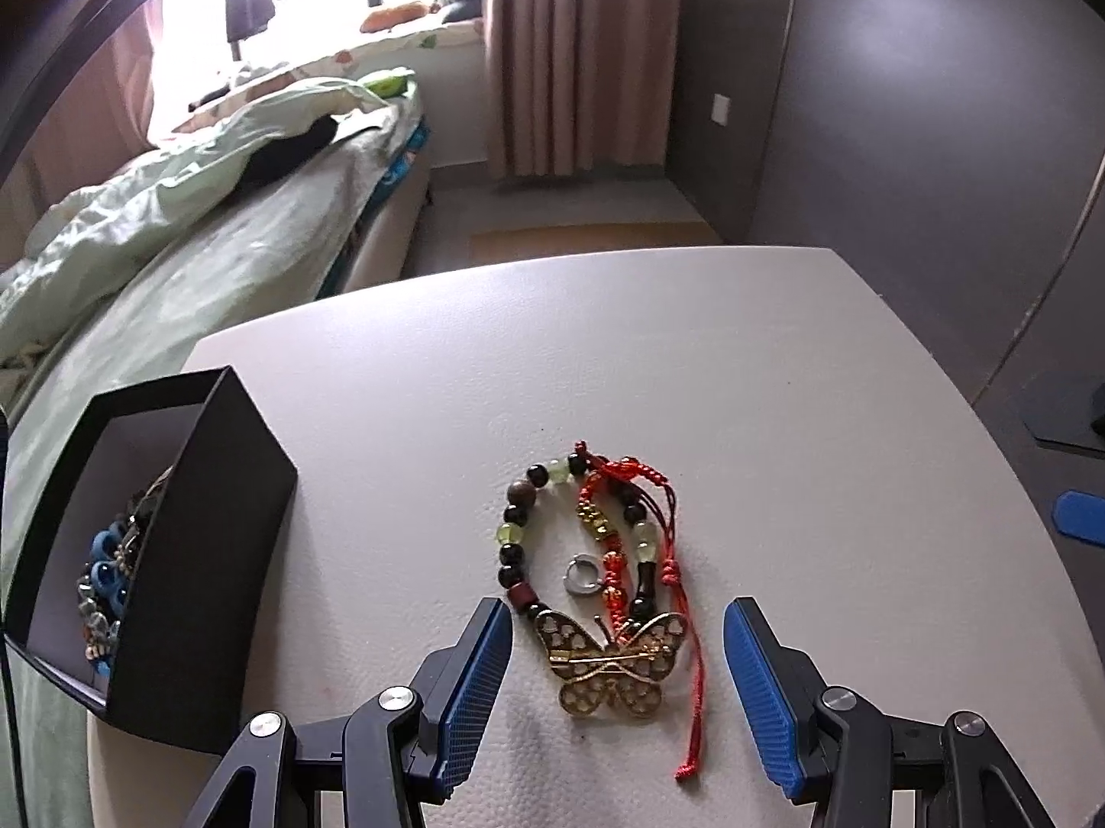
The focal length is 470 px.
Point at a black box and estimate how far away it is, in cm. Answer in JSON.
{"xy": [218, 579], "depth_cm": 10.3}
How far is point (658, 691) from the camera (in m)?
0.12
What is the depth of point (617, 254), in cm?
24.6
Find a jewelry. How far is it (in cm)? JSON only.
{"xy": [625, 668], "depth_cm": 11.8}
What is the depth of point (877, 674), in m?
0.12
